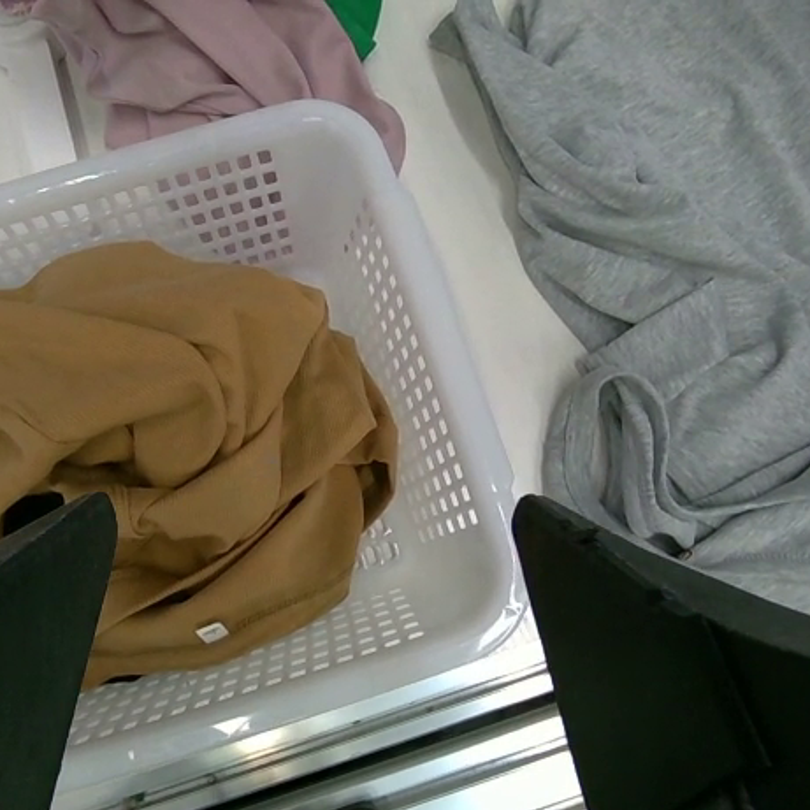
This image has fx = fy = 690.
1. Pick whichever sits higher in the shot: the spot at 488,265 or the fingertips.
the spot at 488,265
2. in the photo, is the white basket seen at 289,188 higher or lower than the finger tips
higher
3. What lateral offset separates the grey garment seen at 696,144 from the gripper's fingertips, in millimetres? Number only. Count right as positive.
+229
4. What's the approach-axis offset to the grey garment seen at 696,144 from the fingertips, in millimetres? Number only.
328
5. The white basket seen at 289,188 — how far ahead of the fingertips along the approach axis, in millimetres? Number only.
242
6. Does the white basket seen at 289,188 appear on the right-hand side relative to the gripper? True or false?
false
